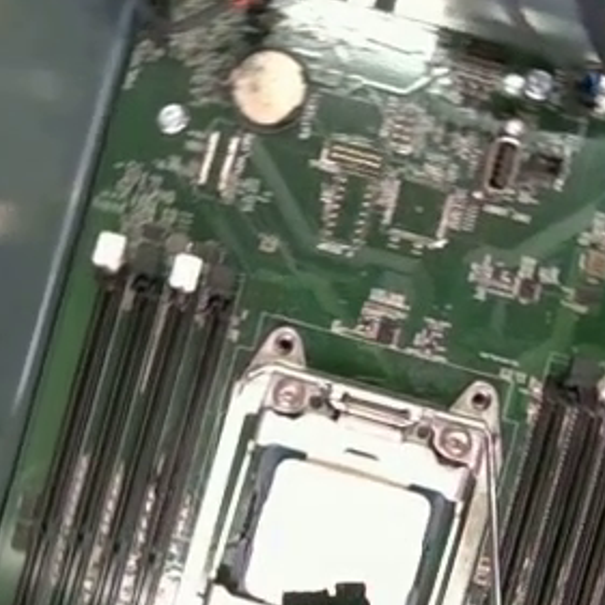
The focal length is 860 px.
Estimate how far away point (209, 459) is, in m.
0.233
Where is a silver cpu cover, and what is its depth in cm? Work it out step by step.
Position in the image: (339, 483)
Endpoints: (200, 504), (473, 566)
Size in pixels = sqrt((473 - 200)^2 + (566 - 504)^2) = 280 px
Physical size: about 7.6 cm
Distance from the camera = focal length * physical size / size in pixels = 860 * 7.6 / 280 = 23.3 cm
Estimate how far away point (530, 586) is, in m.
0.230
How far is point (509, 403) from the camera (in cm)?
23.4
